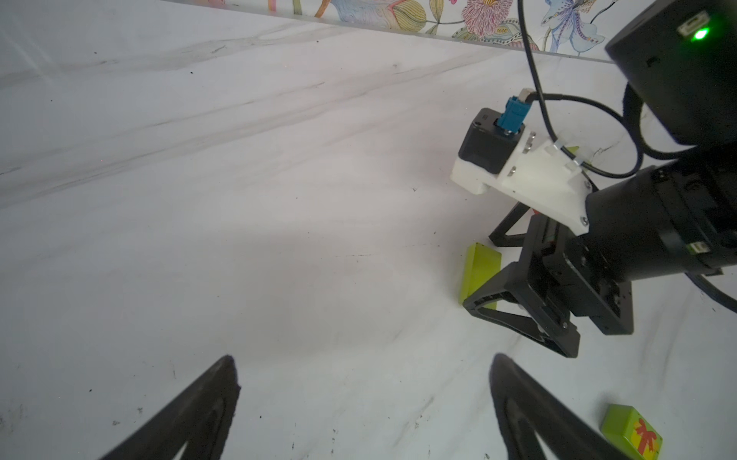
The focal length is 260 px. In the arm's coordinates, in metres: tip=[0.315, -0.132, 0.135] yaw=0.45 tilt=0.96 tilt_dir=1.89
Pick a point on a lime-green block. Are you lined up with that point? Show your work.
Lime-green block: at (628, 430)
Spot straight below the gripper: (331, 370)
Error right in the image ≈ 0.243 m
Error up in the image ≈ -0.042 m
Image right, in the arm's axes = (cos(yaw), sin(yaw)) = (cos(0.45), sin(0.45)) = (0.900, 0.435)
Image up, in the arm's axes = (-sin(yaw), cos(yaw)) = (-0.435, 0.900)
Move = error right × image right + error up × image up = 0.243 × (0.900, 0.435) + (-0.042) × (-0.435, 0.900) = (0.237, 0.068) m
Target = tip + move = (0.315, -0.132) + (0.237, 0.068) = (0.552, -0.064) m
Length of the move = √(0.237² + 0.068²) = 0.247 m
Lined up (within 0.02 m)? 0.247 ≥ 0.02, so no
